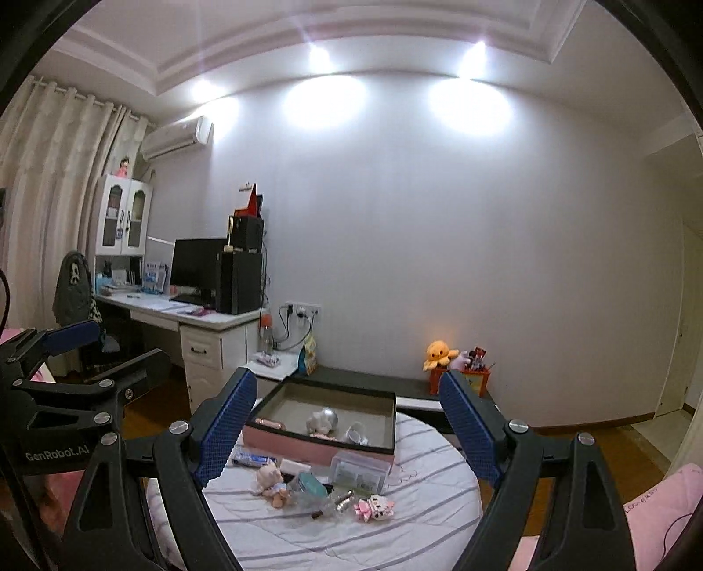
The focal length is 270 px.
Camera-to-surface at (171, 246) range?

1.88 m

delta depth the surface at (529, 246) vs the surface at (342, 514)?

1.07 m

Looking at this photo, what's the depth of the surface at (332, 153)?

1.55 m

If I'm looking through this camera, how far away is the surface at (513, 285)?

1.40 m

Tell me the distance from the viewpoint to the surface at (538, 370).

1.40 m

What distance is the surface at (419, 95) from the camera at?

1.40 m

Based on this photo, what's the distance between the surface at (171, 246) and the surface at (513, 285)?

2.53 m

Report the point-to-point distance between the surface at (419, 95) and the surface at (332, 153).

0.76 m

